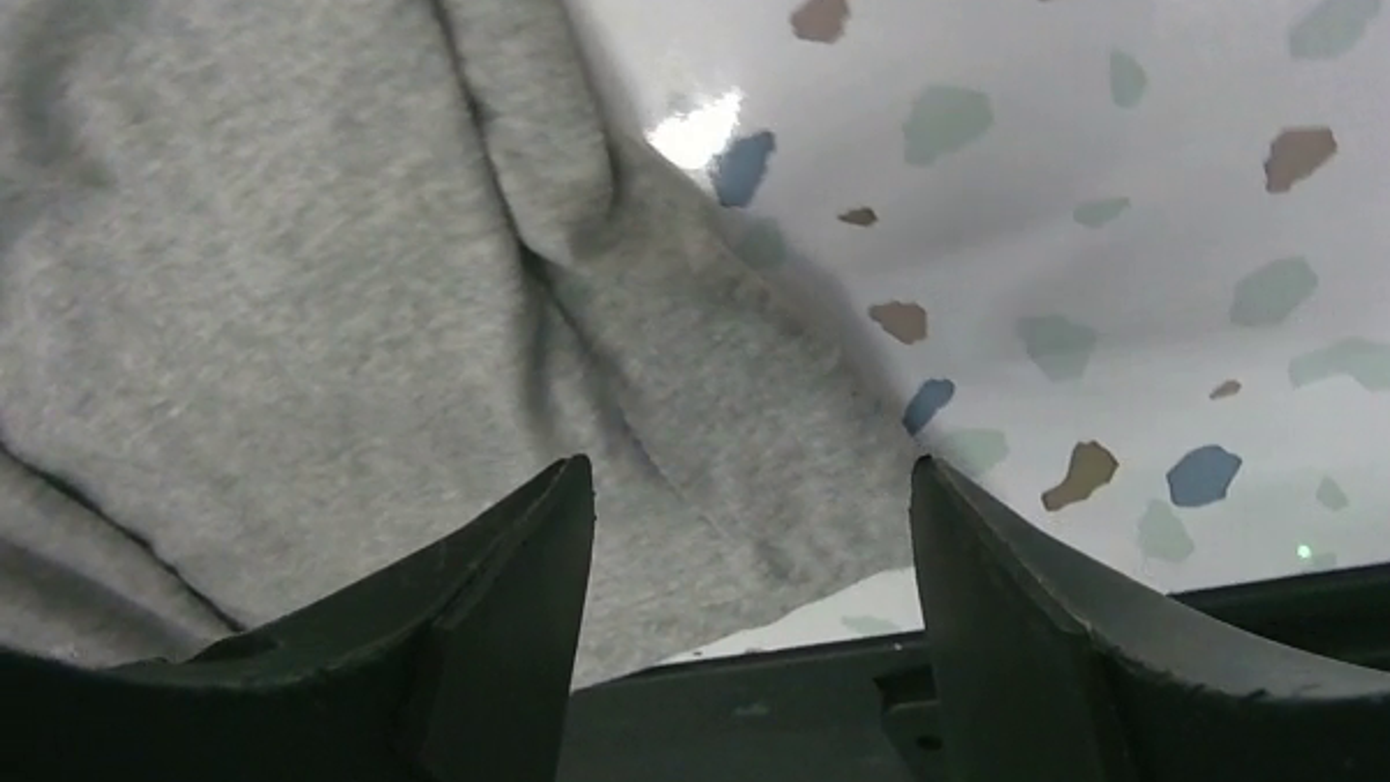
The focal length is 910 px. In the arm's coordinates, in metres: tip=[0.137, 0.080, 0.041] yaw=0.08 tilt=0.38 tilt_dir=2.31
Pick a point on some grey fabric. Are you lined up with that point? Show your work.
Grey fabric: pixel (336, 262)
Going straight down, the gripper lands at: (793, 367)
Offset right in the image ~ -0.084 m
Offset up in the image ~ 0.021 m
Image right, in the arm's axes = (cos(yaw), sin(yaw)) = (cos(0.08), sin(0.08)) = (0.997, 0.080)
Image up, in the arm's axes = (-sin(yaw), cos(yaw)) = (-0.080, 0.997)
Move = offset right * image right + offset up * image up = -0.084 * (0.997, 0.080) + 0.021 * (-0.080, 0.997) = (-0.085, 0.014) m
Goal = tip + move = (0.137, 0.080) + (-0.085, 0.014) = (0.052, 0.094) m
Distance to move = sqrt((-0.085)**2 + 0.014**2) = 0.086 m
Lined up (within 0.02 m)? 0.086 >= 0.02, so no
